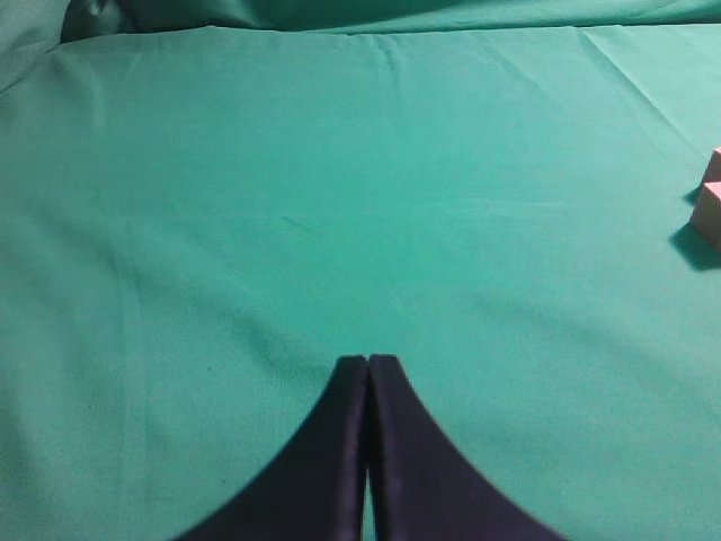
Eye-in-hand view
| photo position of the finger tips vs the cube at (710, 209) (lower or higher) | lower |
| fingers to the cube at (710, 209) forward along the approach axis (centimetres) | 23.1 |
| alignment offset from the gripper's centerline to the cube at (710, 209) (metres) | 0.211 to the right; 0.026 down |
